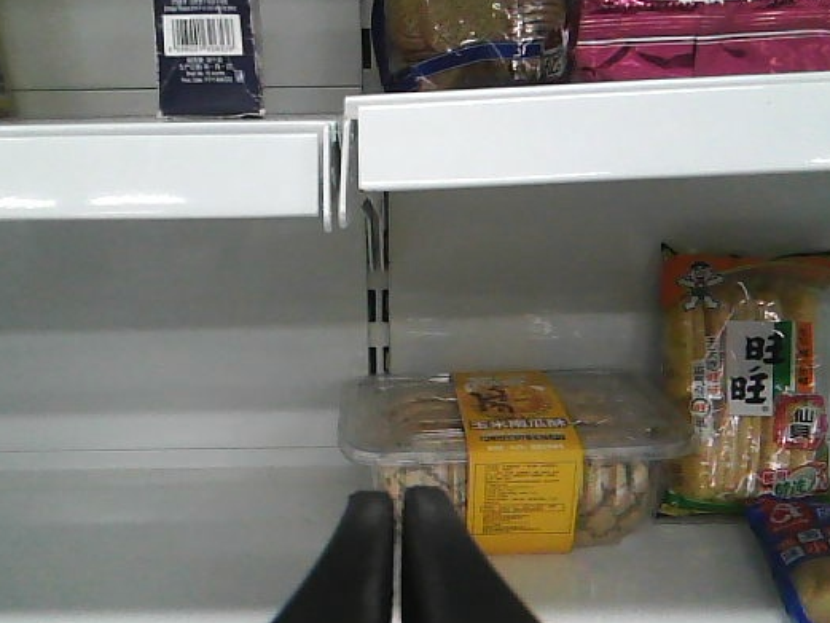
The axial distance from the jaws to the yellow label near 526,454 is 14 inches.
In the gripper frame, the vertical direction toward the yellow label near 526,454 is down.
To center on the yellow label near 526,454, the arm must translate right.
